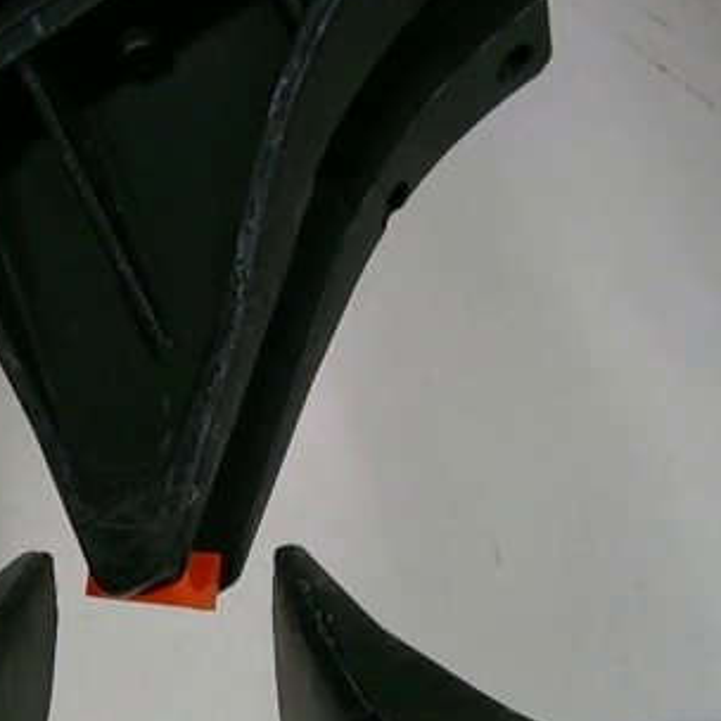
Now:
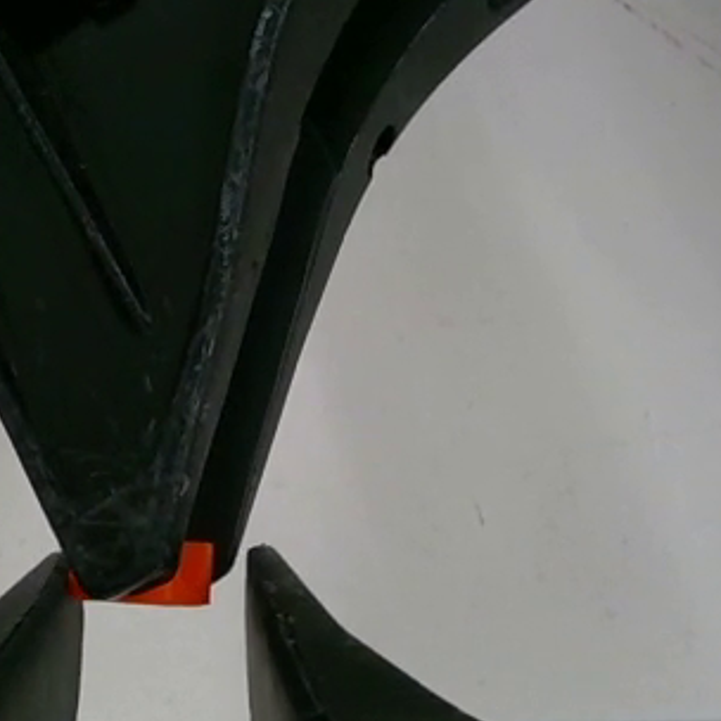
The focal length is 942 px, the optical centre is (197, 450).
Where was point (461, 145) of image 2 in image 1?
[493, 197]
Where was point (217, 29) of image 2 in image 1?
[243, 96]
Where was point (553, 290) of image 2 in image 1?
[579, 340]
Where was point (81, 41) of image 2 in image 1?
[124, 103]
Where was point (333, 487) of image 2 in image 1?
[354, 522]
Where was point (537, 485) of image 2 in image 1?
[555, 529]
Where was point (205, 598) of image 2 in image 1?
[211, 604]
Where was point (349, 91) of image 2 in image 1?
[364, 152]
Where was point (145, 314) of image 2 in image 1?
[170, 345]
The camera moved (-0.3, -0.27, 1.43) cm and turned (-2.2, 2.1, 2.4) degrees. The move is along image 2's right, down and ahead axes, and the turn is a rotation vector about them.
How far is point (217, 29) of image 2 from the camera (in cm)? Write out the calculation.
Same point in image 1: (243, 96)
Lens distortion: small
Without the rotation = (243, 96) rotated by (2.2, -2.1, -2.4) degrees = (193, 53)
Shift in x = 193 - 217 = -24 px
Pixels from centre = 193 - 197 = -4 px
Depth = (focal length * move right - pixels from centre * move ahead) / shift = (942 * (-0.3) - (-4) * 1.43) / (-24) = (-282.6 - (-5.72)) / (-24) = -276.88 / (-24) = 11.5 cm
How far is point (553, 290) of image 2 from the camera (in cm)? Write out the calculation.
Same point in image 1: (579, 340)
Lens distortion: small
Without the rotation = (579, 340) rotated by (2.2, -2.1, -2.4) degrees = (536, 290)
Shift in x = 536 - 553 = -17 px
Pixels from centre = 536 - 197 = 339 px
Depth = (focal length * move right - pixels from centre * move ahead) / shift = (942 * (-0.3) - 339 * 1.43) / (-17) = (-282.6 - 484.77) / (-17) = -767.37 / (-17) = 45.1 cm
